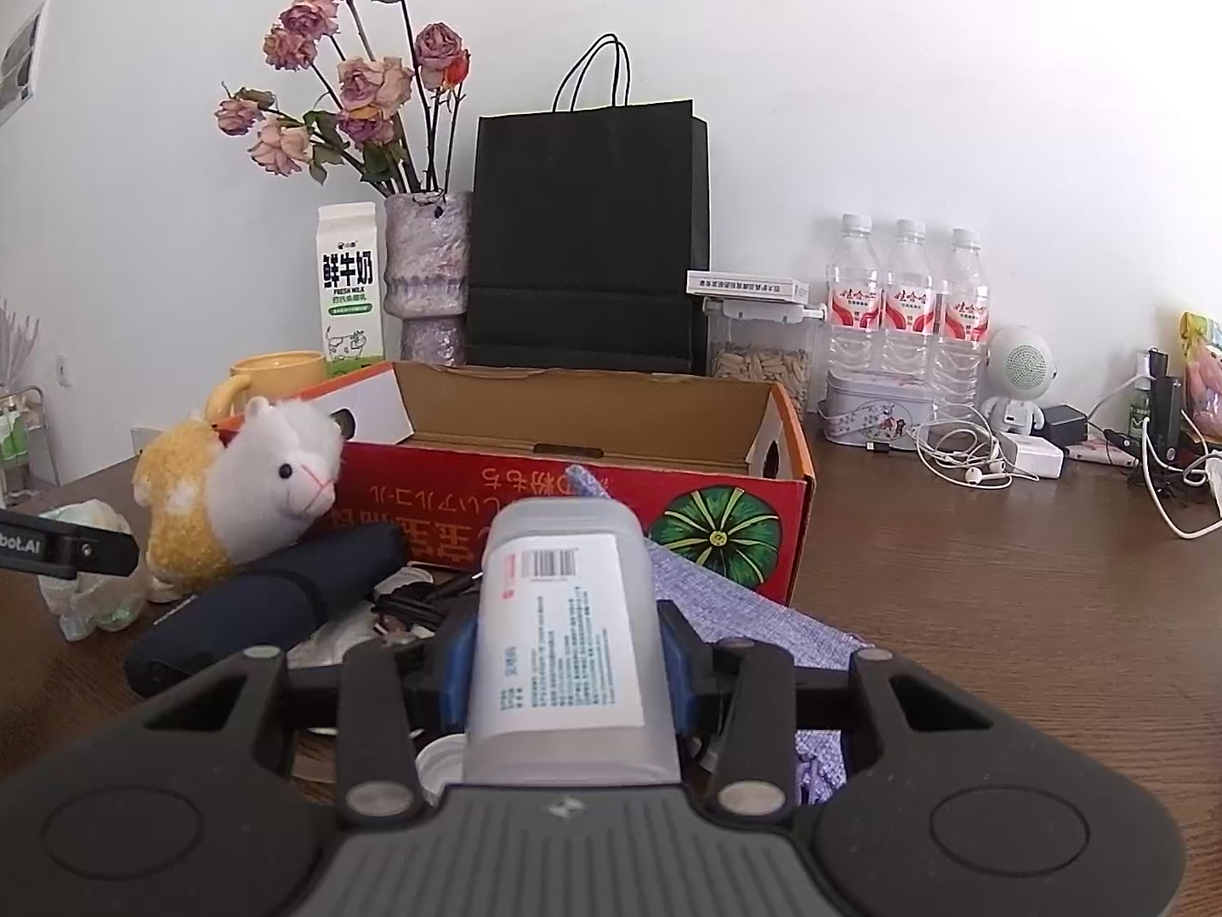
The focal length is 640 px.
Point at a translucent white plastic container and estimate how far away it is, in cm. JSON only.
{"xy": [569, 703], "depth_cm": 9.4}
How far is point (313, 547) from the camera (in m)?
0.262
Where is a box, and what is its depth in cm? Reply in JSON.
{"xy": [687, 477], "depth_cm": 26.8}
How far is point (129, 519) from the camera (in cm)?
37.9
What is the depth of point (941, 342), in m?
0.582
